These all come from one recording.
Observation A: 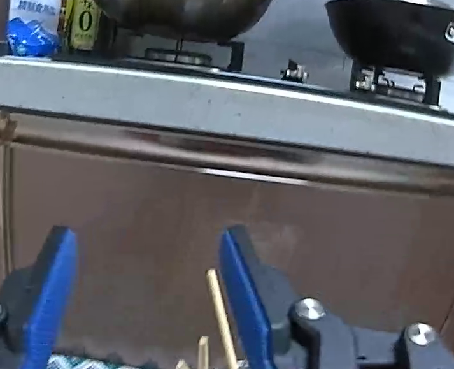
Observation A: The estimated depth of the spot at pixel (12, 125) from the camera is 33.7 cm.
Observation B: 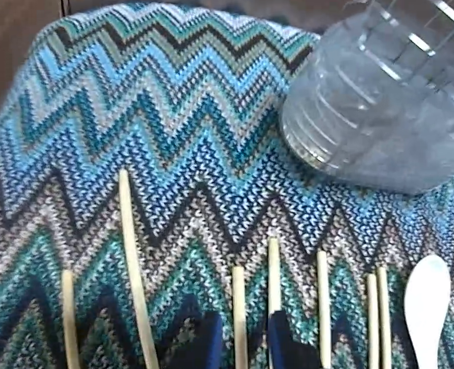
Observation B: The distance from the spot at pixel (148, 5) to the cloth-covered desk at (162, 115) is 14.7 cm.
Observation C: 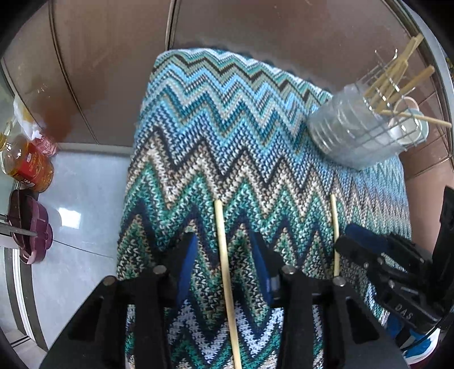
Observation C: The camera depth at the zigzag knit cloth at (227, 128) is 16.0 cm.
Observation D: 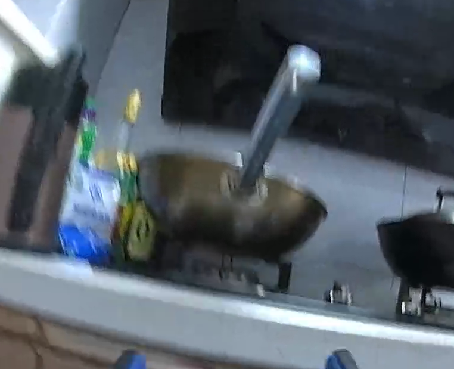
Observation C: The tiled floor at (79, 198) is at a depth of 50.2 cm.
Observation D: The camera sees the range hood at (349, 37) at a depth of 69.1 cm.
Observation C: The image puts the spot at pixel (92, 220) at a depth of 50.2 cm.
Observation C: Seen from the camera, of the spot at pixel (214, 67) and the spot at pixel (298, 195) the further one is the spot at pixel (214, 67).
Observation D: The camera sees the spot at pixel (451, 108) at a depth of 76.7 cm.
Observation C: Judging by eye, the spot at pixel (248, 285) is 12.4 cm from the camera.
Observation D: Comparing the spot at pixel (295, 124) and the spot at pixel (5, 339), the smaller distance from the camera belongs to the spot at pixel (5, 339).
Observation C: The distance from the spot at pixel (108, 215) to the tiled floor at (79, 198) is 15.3 cm.
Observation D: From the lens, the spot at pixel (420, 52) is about 66.4 cm away.
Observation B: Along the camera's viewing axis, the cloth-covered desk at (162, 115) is 18.7 cm out.
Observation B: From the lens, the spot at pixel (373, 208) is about 18.7 cm away.
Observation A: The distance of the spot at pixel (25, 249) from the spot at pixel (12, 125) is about 13.7 cm.
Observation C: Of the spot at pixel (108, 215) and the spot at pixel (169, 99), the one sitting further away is the spot at pixel (108, 215).
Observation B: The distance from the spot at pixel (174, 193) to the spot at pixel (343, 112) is 9.7 cm.
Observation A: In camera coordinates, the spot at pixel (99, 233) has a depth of 37.9 cm.
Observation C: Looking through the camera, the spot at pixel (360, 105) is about 11.7 cm away.
